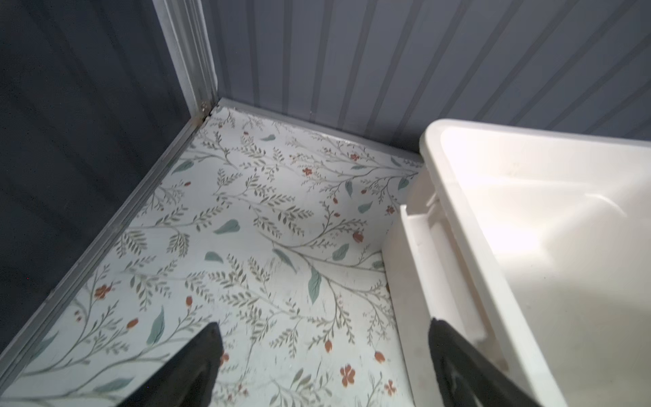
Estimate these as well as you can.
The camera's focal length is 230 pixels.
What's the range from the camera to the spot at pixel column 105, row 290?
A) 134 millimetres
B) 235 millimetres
B) 235 millimetres
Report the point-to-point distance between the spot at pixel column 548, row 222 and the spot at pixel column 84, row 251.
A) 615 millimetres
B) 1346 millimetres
A) 615 millimetres
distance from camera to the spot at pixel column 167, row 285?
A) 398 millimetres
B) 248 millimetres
B) 248 millimetres
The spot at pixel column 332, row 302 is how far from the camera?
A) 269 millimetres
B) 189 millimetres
A) 269 millimetres
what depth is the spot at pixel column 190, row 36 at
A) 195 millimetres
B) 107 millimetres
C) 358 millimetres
C) 358 millimetres
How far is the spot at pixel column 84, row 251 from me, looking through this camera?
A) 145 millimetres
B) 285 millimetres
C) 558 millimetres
B) 285 millimetres
